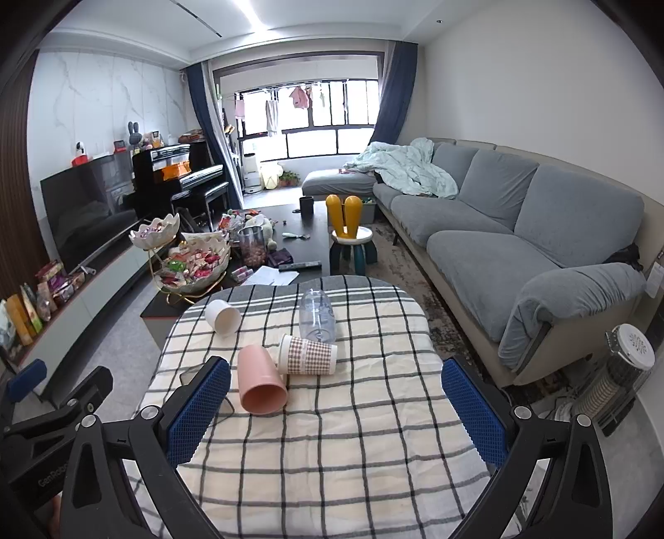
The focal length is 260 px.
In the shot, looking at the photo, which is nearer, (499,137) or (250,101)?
(499,137)

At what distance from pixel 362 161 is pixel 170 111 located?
2.60 metres

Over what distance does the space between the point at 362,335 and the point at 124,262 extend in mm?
1861

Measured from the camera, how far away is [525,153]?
1210 millimetres

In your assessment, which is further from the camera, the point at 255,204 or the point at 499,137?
the point at 255,204

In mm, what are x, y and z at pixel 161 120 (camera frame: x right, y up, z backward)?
(-2097, 1988, -2039)

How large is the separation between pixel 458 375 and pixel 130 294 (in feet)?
7.43

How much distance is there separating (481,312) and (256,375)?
28.80 inches

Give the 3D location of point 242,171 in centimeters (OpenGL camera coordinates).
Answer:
(-177.5, 216.1, -427.5)

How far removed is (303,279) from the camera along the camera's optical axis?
85.8cm

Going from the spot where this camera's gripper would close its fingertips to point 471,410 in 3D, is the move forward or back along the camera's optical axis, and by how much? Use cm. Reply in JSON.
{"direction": "back", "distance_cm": 5.2}

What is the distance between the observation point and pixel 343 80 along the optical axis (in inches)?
131.77

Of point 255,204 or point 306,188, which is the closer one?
point 306,188

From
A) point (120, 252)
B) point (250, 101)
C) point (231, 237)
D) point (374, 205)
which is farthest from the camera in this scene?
point (250, 101)

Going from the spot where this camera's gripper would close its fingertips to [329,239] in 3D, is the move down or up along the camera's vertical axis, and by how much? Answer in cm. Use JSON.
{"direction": "up", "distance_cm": 25.2}

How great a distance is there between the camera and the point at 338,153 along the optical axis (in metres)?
4.36

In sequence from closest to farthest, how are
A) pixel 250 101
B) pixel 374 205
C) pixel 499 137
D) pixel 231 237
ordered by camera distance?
pixel 231 237 → pixel 499 137 → pixel 374 205 → pixel 250 101

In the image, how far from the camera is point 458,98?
6.340 feet

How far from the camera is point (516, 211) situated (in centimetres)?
122.7

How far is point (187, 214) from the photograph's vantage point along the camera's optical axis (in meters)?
2.34

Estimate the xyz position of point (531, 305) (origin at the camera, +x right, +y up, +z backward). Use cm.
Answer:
(46.7, -4.8, -48.0)

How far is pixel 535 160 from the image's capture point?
1.10 meters

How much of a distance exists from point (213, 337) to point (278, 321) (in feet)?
0.50

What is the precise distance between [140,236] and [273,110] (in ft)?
13.27

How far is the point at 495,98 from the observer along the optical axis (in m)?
1.39

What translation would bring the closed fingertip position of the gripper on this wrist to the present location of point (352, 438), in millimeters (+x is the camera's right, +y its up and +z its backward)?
(23, -183, -192)

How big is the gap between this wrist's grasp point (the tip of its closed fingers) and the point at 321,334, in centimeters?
31.4
